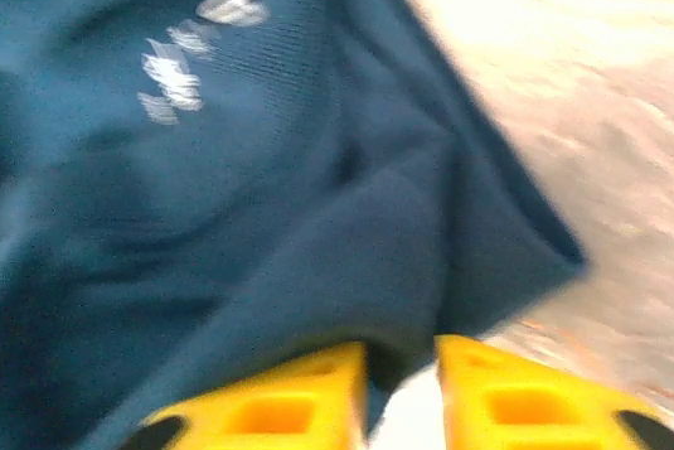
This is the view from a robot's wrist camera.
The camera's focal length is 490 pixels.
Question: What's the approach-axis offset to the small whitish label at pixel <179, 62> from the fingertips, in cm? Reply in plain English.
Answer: The axial distance from the jaws to the small whitish label at pixel <179, 62> is 4.5 cm.

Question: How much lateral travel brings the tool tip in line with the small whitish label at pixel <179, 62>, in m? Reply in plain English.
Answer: The off-center distance of the small whitish label at pixel <179, 62> from the gripper centerline is 0.051 m left.

